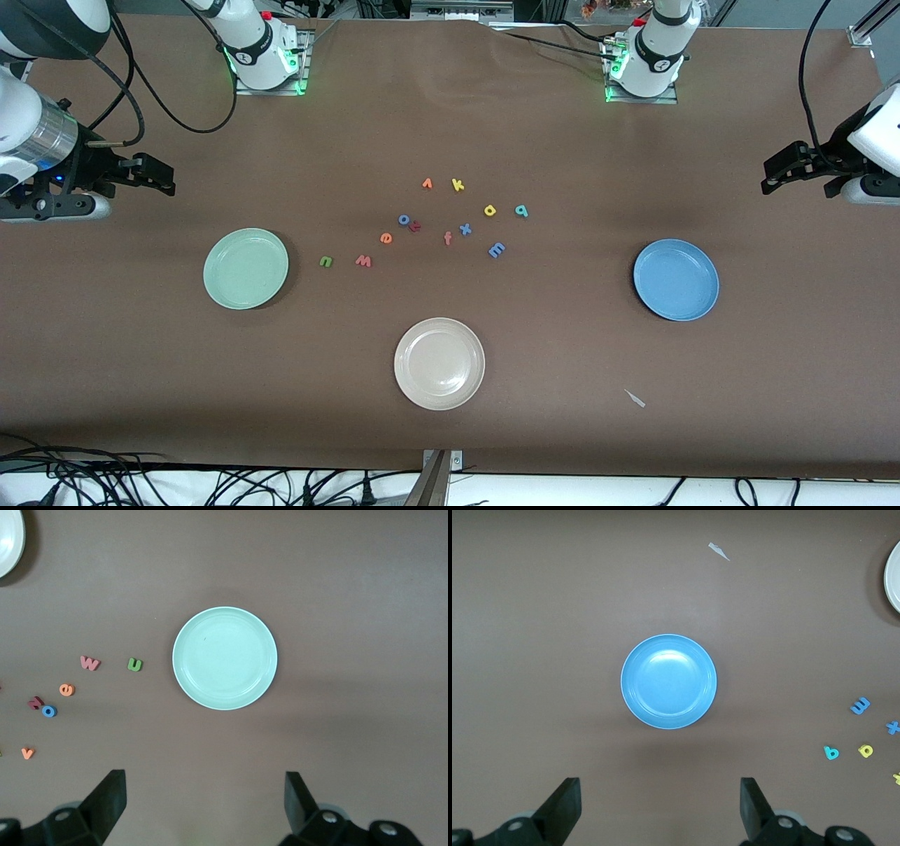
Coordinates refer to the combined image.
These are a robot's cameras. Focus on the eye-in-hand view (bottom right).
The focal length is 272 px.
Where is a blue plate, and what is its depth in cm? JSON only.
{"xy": [670, 681], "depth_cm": 57.5}
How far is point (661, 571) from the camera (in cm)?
55.9
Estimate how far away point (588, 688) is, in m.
0.580
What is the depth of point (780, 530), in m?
0.553
